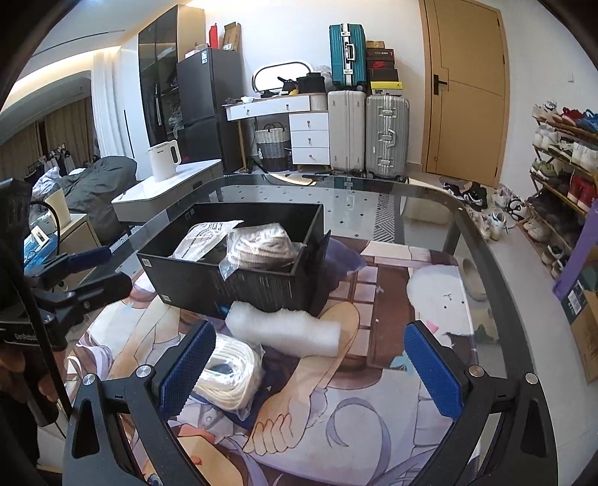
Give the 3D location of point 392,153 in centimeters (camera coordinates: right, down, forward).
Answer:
(65.2, -83.7, 160.7)

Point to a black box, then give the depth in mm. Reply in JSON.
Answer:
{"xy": [238, 288], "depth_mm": 177}

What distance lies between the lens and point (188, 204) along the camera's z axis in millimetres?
517

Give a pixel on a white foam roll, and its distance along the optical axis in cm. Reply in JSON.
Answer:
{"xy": [284, 331], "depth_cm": 16.7}

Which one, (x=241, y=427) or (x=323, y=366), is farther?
(x=323, y=366)

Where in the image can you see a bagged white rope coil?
[228, 373]

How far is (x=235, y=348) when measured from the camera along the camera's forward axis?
16.6 centimetres

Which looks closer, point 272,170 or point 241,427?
point 241,427

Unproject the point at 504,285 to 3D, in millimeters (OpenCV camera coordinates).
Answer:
(263, 36, 227)

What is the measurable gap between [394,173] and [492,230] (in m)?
0.950

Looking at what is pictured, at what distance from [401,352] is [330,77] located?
211.2cm

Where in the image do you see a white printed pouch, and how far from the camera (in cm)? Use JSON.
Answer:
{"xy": [201, 243], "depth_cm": 22.6}

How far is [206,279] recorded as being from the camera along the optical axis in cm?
18.1

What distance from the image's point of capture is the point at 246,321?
17.3 centimetres

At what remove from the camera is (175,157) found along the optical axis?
112.9 cm

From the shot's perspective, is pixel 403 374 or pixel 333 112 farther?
pixel 333 112

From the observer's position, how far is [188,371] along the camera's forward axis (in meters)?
0.077

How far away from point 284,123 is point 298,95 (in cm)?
37.3

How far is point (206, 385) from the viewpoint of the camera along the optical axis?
139 mm

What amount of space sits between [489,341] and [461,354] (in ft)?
0.142

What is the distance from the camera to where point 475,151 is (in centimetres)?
168.4
